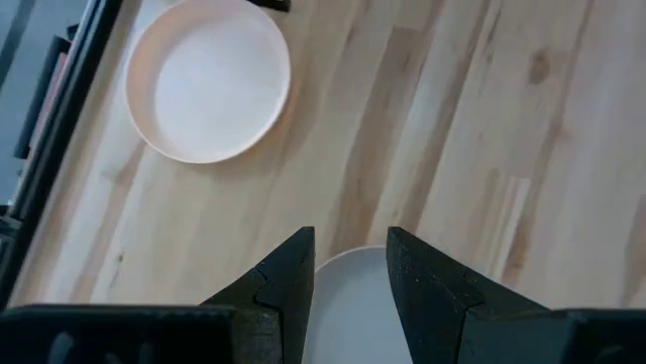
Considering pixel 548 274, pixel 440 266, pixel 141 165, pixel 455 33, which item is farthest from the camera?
pixel 141 165

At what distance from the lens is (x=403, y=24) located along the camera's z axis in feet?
1.136

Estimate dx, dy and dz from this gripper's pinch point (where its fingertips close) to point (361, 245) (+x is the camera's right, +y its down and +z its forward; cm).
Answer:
(2.7, 4.2, 22.3)

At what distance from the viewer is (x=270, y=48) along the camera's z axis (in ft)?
1.181

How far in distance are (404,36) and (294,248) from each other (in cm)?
32.5

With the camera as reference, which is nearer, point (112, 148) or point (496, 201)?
point (496, 201)

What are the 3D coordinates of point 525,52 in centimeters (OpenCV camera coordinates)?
(20.3, -13.4, 32.8)

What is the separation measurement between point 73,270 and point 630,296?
57.1 cm

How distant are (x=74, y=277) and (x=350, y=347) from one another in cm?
31.8

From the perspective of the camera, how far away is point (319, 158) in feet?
1.131

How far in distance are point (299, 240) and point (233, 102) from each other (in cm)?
30.4

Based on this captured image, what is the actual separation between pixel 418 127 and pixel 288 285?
0.979ft

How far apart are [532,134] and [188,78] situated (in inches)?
14.61

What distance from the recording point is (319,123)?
348 millimetres

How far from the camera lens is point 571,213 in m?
0.309

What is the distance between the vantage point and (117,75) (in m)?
0.383

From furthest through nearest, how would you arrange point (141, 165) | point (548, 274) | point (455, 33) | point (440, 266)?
point (141, 165) > point (455, 33) > point (548, 274) > point (440, 266)

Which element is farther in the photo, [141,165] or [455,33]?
[141,165]

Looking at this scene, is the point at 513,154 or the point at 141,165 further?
the point at 141,165

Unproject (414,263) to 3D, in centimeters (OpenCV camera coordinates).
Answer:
(2.2, 1.9, 8.0)

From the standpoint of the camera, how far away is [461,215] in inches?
12.68

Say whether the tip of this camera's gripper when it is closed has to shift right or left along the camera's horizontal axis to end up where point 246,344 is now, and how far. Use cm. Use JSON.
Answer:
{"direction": "left", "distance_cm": 1.9}

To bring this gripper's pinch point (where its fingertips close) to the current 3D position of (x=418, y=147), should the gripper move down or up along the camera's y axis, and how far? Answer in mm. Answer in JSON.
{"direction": "up", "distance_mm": 57}

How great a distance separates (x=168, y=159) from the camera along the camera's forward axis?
36.6 cm

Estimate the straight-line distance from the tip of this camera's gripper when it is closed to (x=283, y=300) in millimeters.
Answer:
52

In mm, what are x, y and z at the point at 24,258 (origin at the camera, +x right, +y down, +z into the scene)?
(-348, 85, 375)

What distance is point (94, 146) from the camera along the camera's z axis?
1.242 feet
